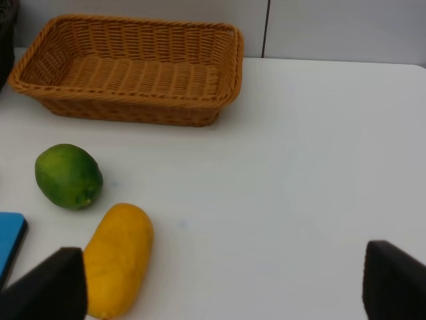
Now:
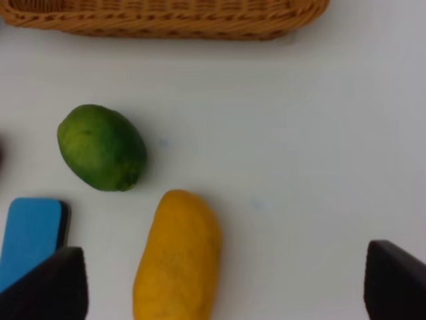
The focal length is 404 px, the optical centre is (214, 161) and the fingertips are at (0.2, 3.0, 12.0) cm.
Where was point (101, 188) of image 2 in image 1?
[62, 202]
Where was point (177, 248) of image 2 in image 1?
[120, 230]
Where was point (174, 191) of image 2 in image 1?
[121, 203]
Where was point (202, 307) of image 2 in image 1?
[133, 273]
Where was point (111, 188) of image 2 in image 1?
[71, 199]
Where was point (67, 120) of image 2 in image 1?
[47, 150]
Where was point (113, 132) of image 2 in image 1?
[82, 157]
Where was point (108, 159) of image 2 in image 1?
[75, 174]
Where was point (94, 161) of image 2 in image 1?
[64, 174]
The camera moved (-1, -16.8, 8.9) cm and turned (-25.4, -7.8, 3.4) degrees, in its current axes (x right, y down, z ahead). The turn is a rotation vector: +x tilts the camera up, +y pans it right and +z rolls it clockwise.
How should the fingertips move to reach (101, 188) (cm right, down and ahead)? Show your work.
Match in image 1: (62, 202)
Lens distortion: small
With the camera's turn undone = (62, 202) rotated by (25.4, 7.8, -3.4) degrees = (114, 27)
Parallax in y = 27 − 188 = -161 px
Pixels from centre = 27 − 161 = -134 px
Depth = (focal length × move down − pixels from centre × move ahead) / parallax = (404 × (-16.8) − (-134) × 8.9) / (-161) = (-6787.2 − (-1192.6)) / (-161) = -5594.6 / (-161) = 34.7 cm
Right of the camera = (x − centre x) × depth / focal length = (101 − 214) × 34.7 / 404 = -9.7 cm
Down from the camera = (y − centre y) × depth / focal length = (188 − 161) × 34.7 / 404 = 2.3 cm
From the fingertips = (right, down, depth) − fingertips = (-9.7, 2.3, 34.7) − (0.2, 3.0, 12.0) = (-9.9, -0.7, 22.7) cm
Between the fingers? no
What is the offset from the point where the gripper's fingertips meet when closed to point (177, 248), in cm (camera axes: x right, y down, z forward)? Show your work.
Match in image 1: (120, 230)
Lens distortion: small
With the camera's turn undone = (120, 230) rotated by (25.4, 7.8, -3.4) degrees = (175, 52)
Parallax in y = 52 − 248 = -196 px
Pixels from centre = 52 − 161 = -109 px
Depth = (focal length × move down − pixels from centre × move ahead) / parallax = (404 × (-16.8) − (-109) × 8.9) / (-196) = (-6787.2 − (-970.1)) / (-196) = -5817.1 / (-196) = 29.7 cm
Right of the camera = (x − centre x) × depth / focal length = (177 − 214) × 29.7 / 404 = -2.7 cm
Down from the camera = (y − centre y) × depth / focal length = (248 − 161) × 29.7 / 404 = 6.4 cm
From the fingertips = (right, down, depth) − fingertips = (-2.7, 6.4, 29.7) − (0.2, 3.0, 12.0) = (-2.9, 3.4, 17.7) cm
Between the fingers? no
